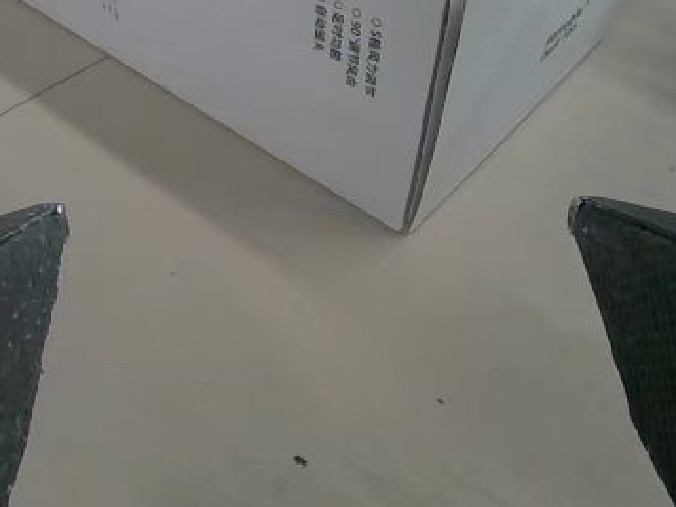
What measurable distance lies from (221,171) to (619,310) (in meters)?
0.17

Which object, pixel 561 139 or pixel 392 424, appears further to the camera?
pixel 561 139

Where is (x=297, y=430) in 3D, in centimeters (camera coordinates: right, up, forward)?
(-1.0, -4.4, 19.0)

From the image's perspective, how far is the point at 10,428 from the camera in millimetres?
79

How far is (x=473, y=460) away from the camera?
0.19 m

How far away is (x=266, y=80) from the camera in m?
0.22

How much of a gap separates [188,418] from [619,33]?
0.788ft

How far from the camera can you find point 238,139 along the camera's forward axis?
0.831 feet

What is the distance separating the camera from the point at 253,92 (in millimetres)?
228

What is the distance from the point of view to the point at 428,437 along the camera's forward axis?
191 millimetres

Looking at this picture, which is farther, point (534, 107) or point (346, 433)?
point (534, 107)

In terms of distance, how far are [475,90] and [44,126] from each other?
149mm

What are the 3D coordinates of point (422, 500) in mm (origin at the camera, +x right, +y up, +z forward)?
(19, -57, 181)

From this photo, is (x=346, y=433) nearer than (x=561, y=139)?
Yes

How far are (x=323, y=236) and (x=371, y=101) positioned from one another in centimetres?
4.9

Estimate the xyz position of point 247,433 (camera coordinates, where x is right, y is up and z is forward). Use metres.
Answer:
(-0.023, -0.044, 0.188)

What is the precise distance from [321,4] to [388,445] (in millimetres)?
111

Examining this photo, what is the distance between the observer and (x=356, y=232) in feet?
0.76

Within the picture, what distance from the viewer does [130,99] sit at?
0.26 meters

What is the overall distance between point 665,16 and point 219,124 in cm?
20.6

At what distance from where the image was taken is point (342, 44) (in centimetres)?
19.1
